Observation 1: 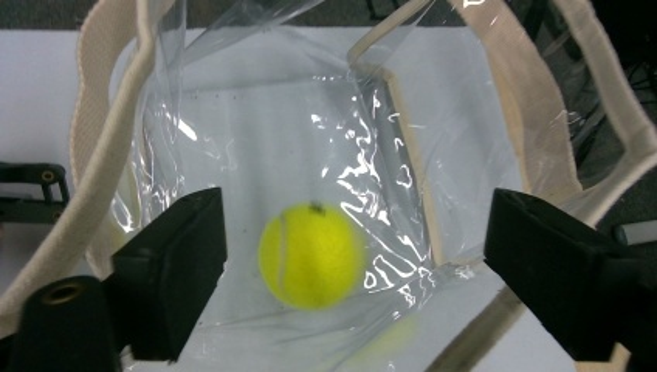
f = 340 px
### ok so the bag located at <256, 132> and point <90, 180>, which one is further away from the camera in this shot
bag located at <256, 132>

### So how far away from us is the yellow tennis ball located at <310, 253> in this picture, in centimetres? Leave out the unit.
27.5

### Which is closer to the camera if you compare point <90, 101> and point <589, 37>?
point <90, 101>

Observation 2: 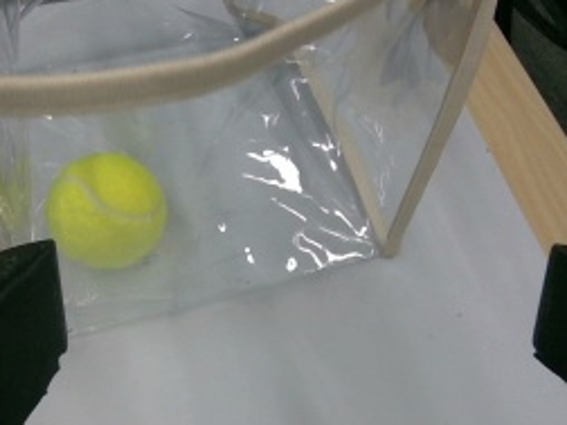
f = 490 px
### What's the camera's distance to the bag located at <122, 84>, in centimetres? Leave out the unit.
10.4

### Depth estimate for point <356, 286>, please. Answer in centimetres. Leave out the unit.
32.6

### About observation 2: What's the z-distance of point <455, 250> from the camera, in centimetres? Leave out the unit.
35.2

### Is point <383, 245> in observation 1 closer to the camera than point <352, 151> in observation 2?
yes

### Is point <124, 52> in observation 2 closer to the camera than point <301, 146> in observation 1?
no

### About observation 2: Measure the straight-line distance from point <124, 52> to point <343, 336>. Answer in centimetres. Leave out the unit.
26.5

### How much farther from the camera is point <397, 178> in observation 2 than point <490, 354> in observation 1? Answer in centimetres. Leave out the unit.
6.3

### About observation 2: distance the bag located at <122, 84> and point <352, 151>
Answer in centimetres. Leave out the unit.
27.9

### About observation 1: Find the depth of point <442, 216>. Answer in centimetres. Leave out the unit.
32.3

